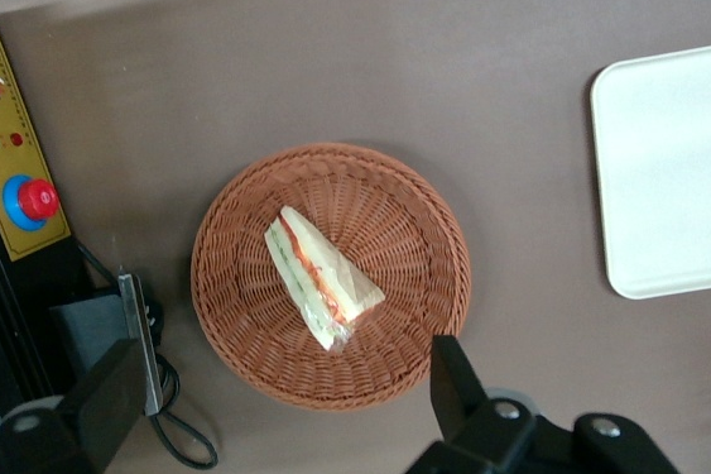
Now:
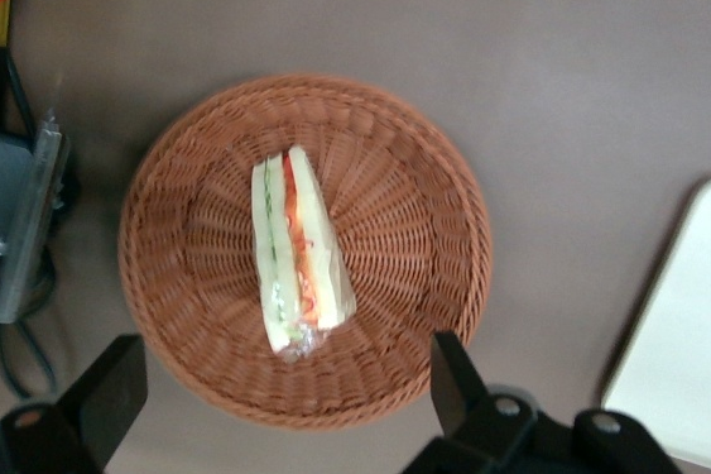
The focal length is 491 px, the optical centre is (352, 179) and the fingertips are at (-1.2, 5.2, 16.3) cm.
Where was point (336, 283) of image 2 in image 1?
[349, 287]
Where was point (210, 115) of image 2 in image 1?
[216, 215]
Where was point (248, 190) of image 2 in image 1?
[268, 251]
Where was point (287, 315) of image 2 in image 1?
[323, 323]
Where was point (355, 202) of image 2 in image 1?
[344, 224]
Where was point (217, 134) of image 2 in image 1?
[229, 224]
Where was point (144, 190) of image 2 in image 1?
[200, 285]
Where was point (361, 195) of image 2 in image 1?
[346, 216]
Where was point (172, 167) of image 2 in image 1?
[210, 260]
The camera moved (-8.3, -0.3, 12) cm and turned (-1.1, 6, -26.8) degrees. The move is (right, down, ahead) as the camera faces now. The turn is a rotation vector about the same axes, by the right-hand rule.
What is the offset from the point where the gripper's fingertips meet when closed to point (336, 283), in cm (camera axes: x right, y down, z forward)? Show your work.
In image 1: (349, 287)
Lens distortion: small
Without the rotation = (349, 287) rotated by (1.1, -6, 26.8) degrees = (253, 254)
Disparity in x = 253 - 336 = -83 px
Pixels from centre = 253 - 352 = -99 px
Depth = (focal length × move right - pixels from centre × move ahead) / disparity = (491 × (-8.3) - (-99) × 12) / (-83) = (-4075.3 - (-1188)) / (-83) = -2887.3 / (-83) = 34.8 cm
Right of the camera = (x - centre x) × depth / focal length = (336 - 352) × 34.8 / 491 = -1.1 cm
Down from the camera = (y - centre y) × depth / focal length = (283 - 179) × 34.8 / 491 = 7.4 cm
Offset = (right, down, depth) - fingertips = (-1.1, 7.4, 34.8) - (-1.2, 5.2, 16.3) = (0.1, 2.2, 18.5) cm
Would closing now pinch that exact spot? no
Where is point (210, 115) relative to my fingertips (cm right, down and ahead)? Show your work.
In image 1: (216, 215)
Lens distortion: small
Without the rotation = (216, 215) rotated by (1.1, -6, 26.8) degrees = (161, 127)
Disparity in x = 161 - 210 = -49 px
Pixels from centre = 161 - 352 = -191 px
Depth = (focal length × move right - pixels from centre × move ahead) / disparity = (491 × (-8.3) - (-191) × 12) / (-49) = (-4075.3 - (-2292)) / (-49) = -1783.3 / (-49) = 36.4 cm
Right of the camera = (x - centre x) × depth / focal length = (210 - 352) × 36.4 / 491 = -10.5 cm
Down from the camera = (y - centre y) × depth / focal length = (115 - 179) × 36.4 / 491 = -4.7 cm
Offset = (right, down, depth) - fingertips = (-10.5, -4.7, 36.4) - (-1.2, 5.2, 16.3) = (-9.3, -9.9, 20.1) cm
Would closing now pinch that exact spot? no
